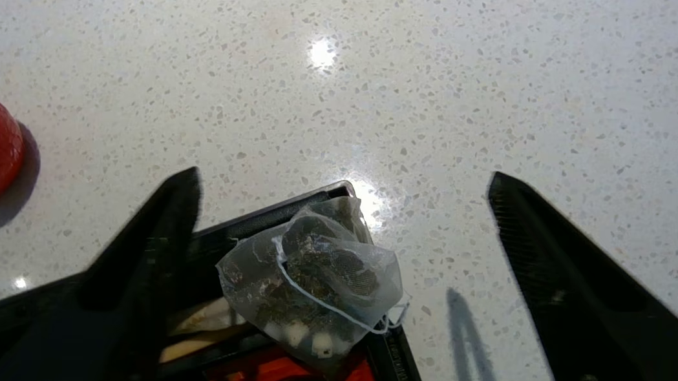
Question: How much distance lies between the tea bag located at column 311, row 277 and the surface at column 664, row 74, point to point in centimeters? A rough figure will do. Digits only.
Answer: 25

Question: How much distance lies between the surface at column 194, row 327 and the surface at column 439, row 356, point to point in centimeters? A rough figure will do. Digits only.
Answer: 13

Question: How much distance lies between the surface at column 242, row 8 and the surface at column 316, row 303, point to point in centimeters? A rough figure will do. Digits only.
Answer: 23

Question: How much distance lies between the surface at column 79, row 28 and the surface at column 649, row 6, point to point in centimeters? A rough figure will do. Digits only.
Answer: 36

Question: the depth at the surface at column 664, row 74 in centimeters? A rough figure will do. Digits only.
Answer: 25

